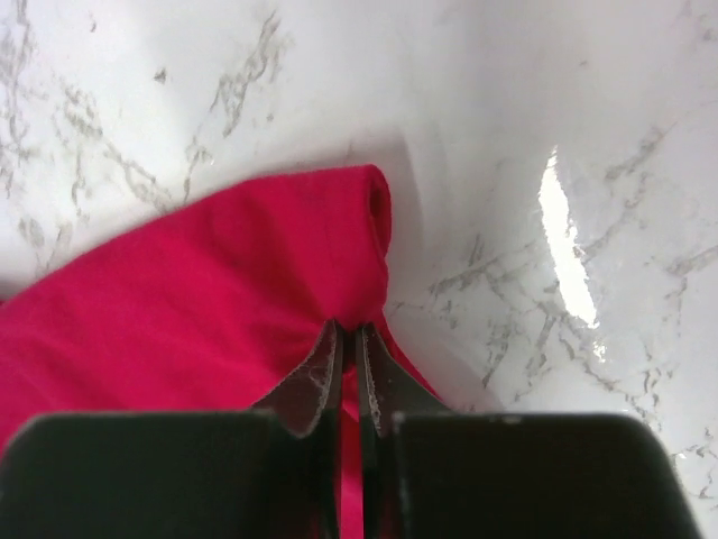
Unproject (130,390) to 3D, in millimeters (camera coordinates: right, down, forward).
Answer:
(-99, 52, 190)

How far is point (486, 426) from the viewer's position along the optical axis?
0.109 feet

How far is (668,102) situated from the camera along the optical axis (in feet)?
0.36

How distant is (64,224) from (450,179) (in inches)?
6.10

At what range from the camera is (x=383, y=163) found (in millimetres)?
134

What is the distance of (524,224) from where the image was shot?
0.13 meters

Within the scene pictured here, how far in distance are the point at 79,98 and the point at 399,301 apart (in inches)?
5.32

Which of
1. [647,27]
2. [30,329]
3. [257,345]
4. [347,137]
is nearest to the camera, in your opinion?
[647,27]

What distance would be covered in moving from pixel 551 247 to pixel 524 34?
0.06 m

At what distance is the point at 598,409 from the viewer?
0.14 m

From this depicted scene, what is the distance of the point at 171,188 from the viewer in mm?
158

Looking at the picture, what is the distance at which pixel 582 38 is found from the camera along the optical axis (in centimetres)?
11.0

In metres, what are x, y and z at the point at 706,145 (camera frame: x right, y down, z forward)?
(0.089, -0.032, 0.110)

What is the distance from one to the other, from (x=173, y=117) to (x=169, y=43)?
0.074 feet

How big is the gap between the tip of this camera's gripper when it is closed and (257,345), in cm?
3.6

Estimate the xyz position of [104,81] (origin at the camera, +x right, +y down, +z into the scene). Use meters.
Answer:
(-0.087, -0.065, 0.150)

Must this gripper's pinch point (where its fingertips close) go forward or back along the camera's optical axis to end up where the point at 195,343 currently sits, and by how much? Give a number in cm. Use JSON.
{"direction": "forward", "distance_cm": 2.1}

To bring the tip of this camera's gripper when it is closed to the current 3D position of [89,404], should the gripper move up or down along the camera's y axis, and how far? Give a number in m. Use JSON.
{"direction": "down", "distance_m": 0.041}

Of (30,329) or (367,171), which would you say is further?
(30,329)

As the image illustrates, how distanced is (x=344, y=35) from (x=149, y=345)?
0.452 feet

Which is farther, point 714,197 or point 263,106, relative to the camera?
point 263,106

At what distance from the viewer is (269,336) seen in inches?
6.19

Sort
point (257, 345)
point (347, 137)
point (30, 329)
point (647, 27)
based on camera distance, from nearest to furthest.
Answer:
point (647, 27)
point (347, 137)
point (257, 345)
point (30, 329)

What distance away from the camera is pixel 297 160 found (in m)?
0.14

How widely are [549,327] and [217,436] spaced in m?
0.13

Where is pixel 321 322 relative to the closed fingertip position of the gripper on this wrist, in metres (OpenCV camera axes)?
(-0.010, -0.003, 0.000)

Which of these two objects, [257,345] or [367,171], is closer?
[367,171]
